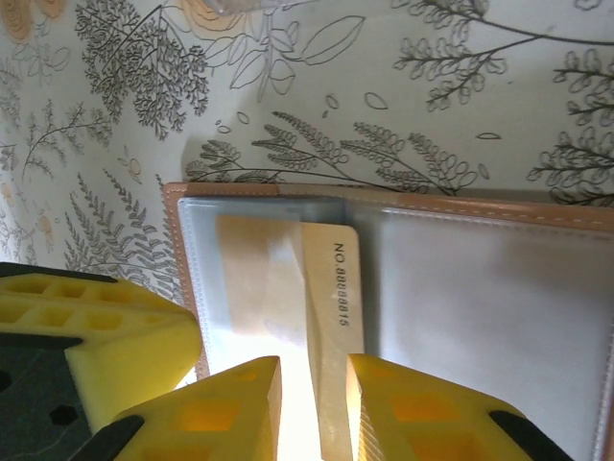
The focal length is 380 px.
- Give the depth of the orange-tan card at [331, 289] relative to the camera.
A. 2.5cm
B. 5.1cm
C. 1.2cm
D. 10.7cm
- D
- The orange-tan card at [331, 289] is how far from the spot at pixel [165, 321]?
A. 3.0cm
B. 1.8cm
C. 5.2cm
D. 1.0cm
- C
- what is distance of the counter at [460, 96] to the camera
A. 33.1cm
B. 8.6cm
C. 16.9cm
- B
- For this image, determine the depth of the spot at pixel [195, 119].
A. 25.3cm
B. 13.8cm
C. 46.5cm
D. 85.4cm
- B
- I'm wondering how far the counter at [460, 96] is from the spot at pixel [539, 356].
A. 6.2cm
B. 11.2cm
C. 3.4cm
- A
